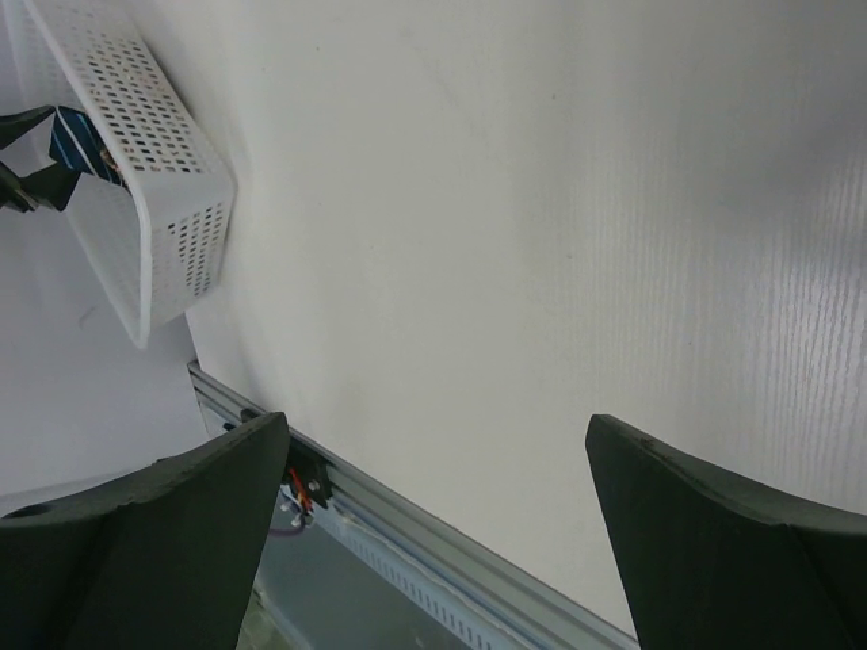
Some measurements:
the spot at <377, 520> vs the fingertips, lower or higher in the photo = lower
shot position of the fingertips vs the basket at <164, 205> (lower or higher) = lower
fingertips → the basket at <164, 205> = 398 mm
